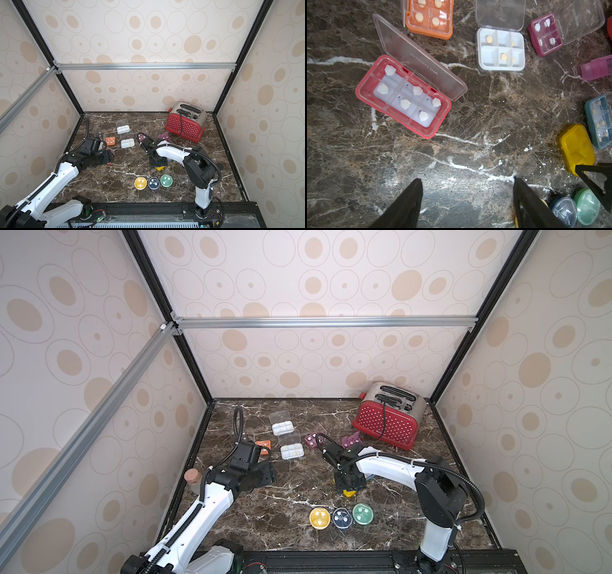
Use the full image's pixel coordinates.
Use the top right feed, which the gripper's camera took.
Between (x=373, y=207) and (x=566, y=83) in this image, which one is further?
(x=566, y=83)

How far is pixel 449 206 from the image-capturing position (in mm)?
216

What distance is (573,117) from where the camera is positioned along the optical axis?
11.24 inches

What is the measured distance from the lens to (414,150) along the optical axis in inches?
8.02

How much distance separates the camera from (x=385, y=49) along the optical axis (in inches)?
6.89

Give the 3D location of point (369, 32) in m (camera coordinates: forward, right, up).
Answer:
(0.190, -0.128, 0.109)

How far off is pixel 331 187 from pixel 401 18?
0.243 m

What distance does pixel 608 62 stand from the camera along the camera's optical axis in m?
0.282

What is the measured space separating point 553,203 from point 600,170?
112 millimetres

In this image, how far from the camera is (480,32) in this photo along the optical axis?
21.4cm

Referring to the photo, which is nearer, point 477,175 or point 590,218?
point 477,175

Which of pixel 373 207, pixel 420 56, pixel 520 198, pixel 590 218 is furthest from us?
pixel 590 218

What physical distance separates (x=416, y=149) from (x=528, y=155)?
213mm

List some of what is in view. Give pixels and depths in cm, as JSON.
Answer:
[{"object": "red pillbox", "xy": [402, 97], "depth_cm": 19.6}]

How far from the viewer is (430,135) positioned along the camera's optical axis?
0.192m

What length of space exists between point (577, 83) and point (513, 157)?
23.6cm

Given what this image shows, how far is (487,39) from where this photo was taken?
8.55 inches

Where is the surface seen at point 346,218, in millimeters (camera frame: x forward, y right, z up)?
(183, -154, -134)
